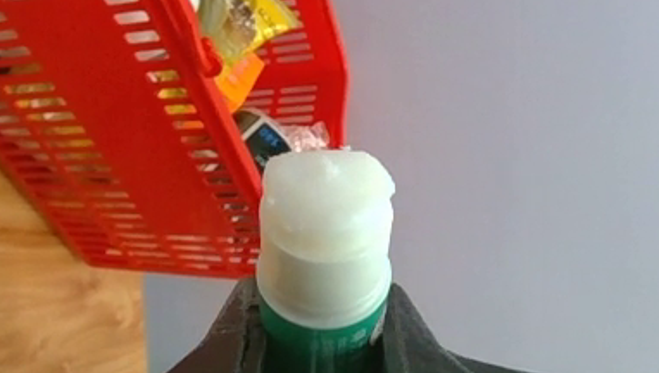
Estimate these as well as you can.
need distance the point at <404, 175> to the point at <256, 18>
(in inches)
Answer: 11.2
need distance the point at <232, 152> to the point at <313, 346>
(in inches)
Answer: 17.3
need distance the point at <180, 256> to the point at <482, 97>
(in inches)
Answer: 15.0
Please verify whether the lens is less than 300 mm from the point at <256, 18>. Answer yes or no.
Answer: No
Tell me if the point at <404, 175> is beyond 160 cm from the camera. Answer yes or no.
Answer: No
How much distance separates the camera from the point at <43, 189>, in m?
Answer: 0.643
